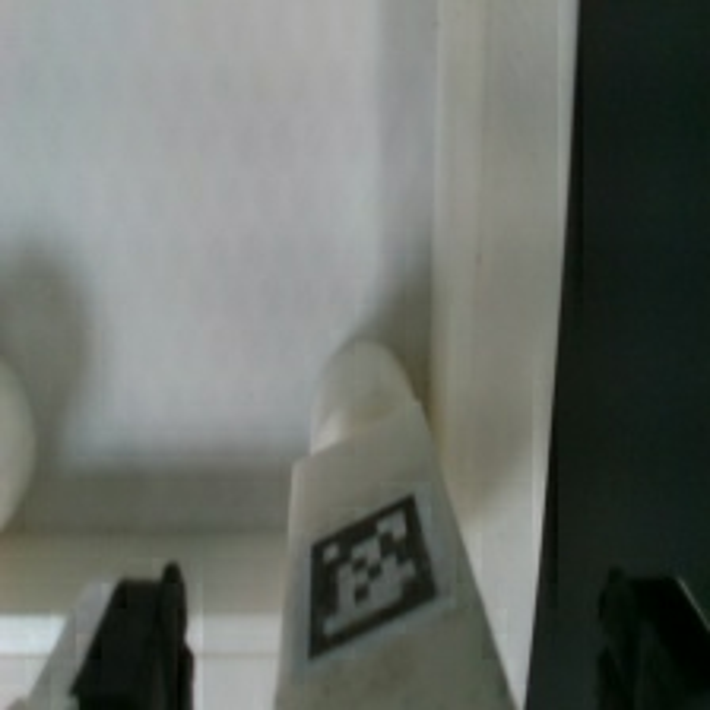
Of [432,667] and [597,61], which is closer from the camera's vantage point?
[432,667]

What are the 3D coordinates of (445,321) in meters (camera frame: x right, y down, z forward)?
(0.022, -0.004, 0.128)

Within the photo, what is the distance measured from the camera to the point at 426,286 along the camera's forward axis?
0.481ft

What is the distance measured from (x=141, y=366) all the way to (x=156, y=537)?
0.101 ft

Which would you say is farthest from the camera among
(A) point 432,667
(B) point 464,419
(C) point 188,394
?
(C) point 188,394

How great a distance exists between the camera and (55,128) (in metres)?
0.137

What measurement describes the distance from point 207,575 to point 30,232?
73 millimetres

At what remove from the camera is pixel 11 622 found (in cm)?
13.3

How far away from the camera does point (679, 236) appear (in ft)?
0.490

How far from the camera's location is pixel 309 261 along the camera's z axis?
14.4 centimetres

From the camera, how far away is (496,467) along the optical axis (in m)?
0.128

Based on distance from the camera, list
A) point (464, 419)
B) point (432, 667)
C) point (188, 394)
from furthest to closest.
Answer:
point (188, 394) → point (464, 419) → point (432, 667)

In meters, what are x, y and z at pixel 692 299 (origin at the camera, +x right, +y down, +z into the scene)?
(0.101, -0.009, 0.153)

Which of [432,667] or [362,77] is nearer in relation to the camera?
[432,667]

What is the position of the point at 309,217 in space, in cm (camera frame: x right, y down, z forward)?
(-1.5, -2.1, 14.2)

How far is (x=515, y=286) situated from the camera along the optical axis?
12.0cm

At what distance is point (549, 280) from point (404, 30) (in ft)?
0.176

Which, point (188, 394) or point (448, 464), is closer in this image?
point (448, 464)

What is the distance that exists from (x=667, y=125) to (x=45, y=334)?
182mm

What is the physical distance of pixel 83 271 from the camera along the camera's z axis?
0.468 feet

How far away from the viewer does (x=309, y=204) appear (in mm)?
142

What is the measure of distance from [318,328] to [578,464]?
0.086m

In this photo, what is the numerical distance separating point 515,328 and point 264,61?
0.251ft
